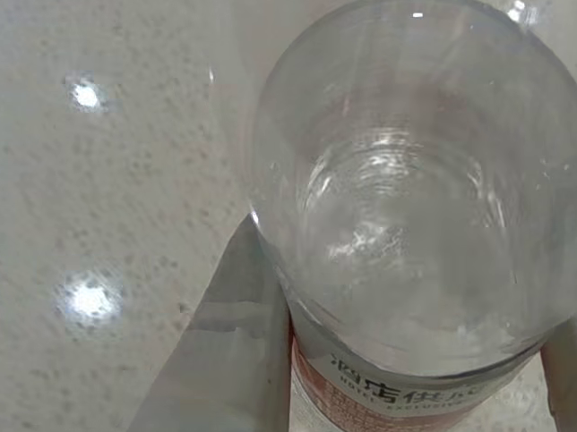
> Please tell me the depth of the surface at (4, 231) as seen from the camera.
About 27.1 cm.
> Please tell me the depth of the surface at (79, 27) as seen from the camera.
About 30.7 cm.
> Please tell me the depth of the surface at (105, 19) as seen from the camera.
About 30.6 cm.
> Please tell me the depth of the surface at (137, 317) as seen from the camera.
About 24.5 cm.
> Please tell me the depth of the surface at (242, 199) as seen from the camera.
About 25.7 cm.
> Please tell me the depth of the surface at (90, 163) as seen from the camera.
About 27.7 cm.
